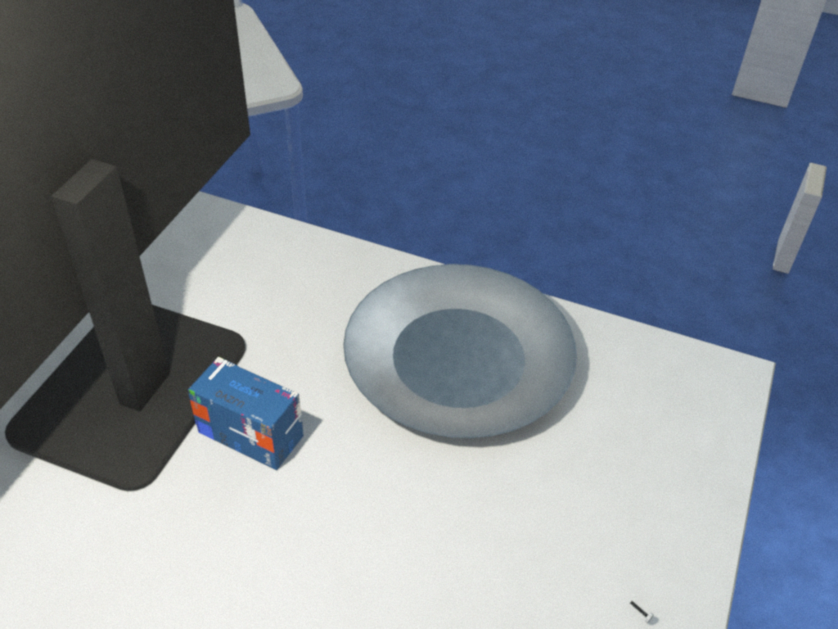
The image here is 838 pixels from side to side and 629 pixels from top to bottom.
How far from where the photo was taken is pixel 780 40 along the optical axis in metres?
2.550

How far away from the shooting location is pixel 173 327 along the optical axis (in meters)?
1.016

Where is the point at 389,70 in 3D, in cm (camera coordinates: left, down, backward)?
(9.0, -73.5, -276.0)

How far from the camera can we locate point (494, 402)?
96.1 centimetres

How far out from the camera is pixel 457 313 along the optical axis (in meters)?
1.051

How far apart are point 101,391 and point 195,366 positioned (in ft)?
0.321

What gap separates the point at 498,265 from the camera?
217.0 cm

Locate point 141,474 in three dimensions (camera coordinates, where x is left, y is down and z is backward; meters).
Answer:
(0.266, 0.154, -0.881)

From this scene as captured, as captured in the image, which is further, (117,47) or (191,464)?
(191,464)

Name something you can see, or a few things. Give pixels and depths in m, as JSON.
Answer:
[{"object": "plate", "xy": [460, 350], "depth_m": 1.011}]

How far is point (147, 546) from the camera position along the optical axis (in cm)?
83.9

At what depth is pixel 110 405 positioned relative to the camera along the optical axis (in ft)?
3.077

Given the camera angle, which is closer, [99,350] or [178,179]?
[178,179]

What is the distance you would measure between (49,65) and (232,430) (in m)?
0.370

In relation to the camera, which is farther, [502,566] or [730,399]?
[730,399]

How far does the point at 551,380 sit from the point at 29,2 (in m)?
0.598

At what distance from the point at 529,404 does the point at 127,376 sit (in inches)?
15.87

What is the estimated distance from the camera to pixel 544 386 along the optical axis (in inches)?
38.01
